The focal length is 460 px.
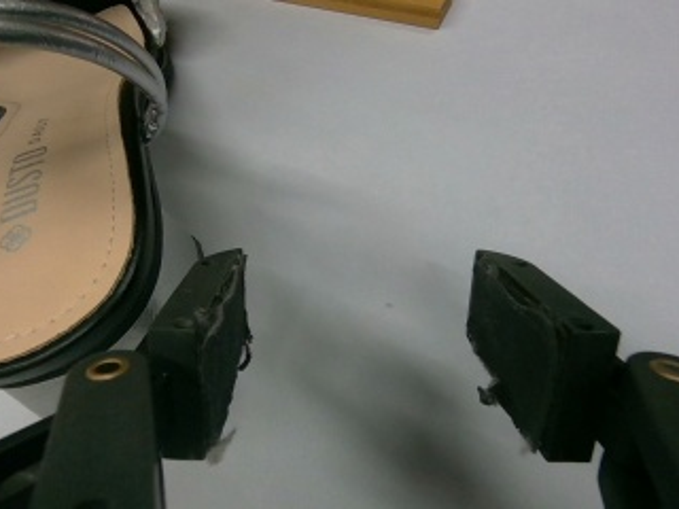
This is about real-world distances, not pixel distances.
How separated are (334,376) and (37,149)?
0.327 feet

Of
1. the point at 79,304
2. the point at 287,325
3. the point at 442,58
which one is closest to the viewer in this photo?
the point at 79,304

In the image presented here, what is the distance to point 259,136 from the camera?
177 millimetres

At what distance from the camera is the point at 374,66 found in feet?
0.63

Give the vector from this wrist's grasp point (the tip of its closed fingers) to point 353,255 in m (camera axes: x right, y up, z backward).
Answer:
(0.001, 0.006, -0.036)

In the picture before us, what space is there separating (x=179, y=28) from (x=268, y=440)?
0.633ft

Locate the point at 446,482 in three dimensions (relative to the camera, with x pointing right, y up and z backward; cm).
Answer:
(2.7, -5.7, -11.6)

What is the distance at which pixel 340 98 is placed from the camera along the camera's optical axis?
0.18 meters

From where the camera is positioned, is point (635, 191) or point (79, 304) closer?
point (79, 304)

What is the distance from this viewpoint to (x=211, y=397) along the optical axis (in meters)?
0.07

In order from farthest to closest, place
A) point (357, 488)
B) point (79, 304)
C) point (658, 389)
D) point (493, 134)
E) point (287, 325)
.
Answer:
point (493, 134) → point (287, 325) → point (357, 488) → point (79, 304) → point (658, 389)

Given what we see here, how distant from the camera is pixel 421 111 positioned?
0.18 m

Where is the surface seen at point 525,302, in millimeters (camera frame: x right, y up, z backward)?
(31, -8, -79)

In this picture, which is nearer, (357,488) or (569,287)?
(357,488)

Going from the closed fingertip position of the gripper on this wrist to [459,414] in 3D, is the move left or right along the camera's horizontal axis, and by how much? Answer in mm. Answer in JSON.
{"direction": "right", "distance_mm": 28}

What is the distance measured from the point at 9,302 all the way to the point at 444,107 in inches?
6.05

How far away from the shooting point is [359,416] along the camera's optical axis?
0.408 feet

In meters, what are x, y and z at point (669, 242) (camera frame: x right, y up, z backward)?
(0.100, 0.004, -0.144)

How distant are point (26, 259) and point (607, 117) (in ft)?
0.61

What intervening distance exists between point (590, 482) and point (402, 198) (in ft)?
0.31

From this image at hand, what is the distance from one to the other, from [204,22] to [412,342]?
0.18m

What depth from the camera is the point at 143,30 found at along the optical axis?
19.1cm

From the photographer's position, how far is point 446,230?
0.15 m

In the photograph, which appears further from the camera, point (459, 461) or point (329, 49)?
point (329, 49)

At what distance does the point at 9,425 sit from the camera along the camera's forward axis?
0.423ft

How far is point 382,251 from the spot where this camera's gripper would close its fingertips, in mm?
38

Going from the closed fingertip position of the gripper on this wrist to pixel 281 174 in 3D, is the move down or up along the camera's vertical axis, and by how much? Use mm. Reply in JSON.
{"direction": "up", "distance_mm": 35}
